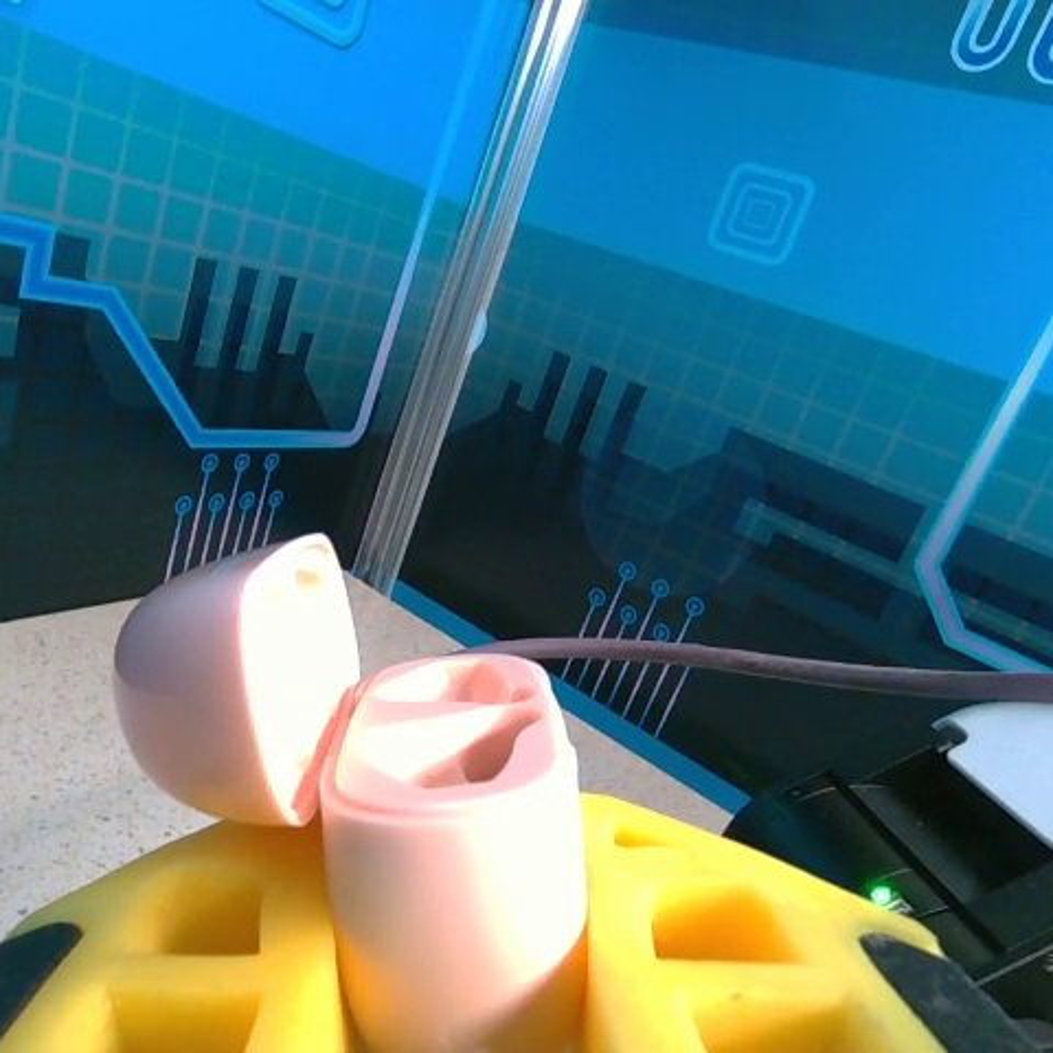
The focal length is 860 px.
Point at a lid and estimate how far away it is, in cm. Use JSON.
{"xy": [227, 681], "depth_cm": 6.5}
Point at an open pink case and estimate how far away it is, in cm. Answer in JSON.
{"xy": [453, 801], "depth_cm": 5.7}
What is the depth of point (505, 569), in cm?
91.5
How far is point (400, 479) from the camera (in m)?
0.948
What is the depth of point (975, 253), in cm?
65.0
